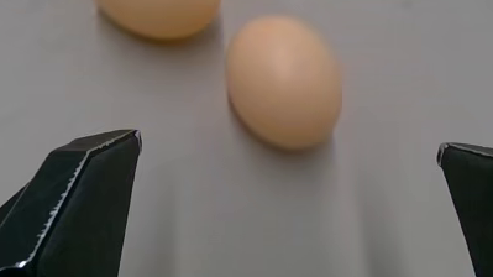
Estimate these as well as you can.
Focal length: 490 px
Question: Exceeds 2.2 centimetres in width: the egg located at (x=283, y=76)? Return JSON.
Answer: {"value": true}

